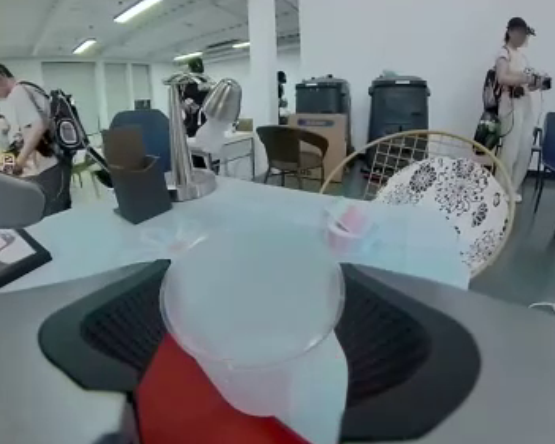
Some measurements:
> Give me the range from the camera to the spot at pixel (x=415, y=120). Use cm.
I'd say 192.6 cm.
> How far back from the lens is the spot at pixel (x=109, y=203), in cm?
It's 43.5 cm away.
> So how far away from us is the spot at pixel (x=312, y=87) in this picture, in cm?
Roughly 219.4 cm from the viewpoint.
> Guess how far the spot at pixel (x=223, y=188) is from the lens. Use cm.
Roughly 51.0 cm.
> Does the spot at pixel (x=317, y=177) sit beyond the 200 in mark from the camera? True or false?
false
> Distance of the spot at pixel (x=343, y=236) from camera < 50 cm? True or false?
true
